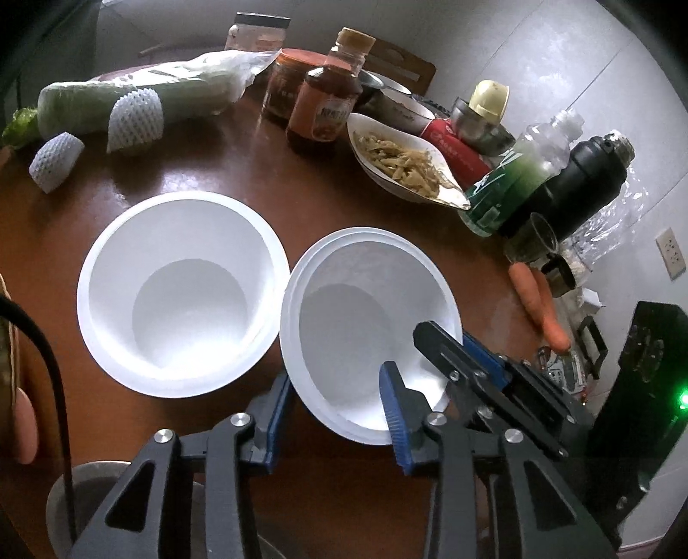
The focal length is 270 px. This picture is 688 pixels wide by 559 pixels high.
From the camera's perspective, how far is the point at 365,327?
168mm

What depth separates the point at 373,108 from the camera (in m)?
0.378

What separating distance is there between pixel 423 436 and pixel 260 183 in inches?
9.00

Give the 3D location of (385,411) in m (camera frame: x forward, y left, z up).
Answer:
(0.101, -0.018, -0.046)

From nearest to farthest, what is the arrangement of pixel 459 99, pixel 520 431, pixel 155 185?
1. pixel 520 431
2. pixel 155 185
3. pixel 459 99

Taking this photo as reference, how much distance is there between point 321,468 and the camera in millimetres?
136

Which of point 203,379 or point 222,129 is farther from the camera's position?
point 222,129

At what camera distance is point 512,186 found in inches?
9.93

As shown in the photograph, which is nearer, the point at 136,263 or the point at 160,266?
the point at 136,263

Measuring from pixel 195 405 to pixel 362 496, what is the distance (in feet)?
0.386

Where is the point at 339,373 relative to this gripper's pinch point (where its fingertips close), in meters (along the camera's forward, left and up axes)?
(0.019, 0.001, -0.007)

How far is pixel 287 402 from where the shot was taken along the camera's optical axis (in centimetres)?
9.3

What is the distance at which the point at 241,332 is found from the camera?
0.150 metres

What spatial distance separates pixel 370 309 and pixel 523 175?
262 mm

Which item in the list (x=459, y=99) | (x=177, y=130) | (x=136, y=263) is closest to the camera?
(x=136, y=263)

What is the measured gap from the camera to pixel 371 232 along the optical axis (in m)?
0.139

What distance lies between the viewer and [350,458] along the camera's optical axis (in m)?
0.145

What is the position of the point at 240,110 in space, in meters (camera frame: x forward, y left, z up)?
(0.262, 0.132, 0.249)

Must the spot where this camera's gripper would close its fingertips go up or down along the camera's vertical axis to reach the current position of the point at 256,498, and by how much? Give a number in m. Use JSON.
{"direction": "down", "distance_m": 0.077}

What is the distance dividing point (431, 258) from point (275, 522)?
0.263 m

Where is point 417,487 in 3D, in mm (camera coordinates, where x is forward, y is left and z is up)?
(149, -54, -135)

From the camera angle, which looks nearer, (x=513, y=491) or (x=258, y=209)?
(x=513, y=491)

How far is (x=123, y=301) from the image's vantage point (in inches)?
4.32

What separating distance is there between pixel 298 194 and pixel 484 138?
29.9cm

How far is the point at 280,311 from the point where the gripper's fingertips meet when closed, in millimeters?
44

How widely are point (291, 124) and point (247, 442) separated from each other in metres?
0.292

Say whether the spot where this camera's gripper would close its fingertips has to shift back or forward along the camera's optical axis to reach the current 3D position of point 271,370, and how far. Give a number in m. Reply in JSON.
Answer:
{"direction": "forward", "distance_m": 0.022}
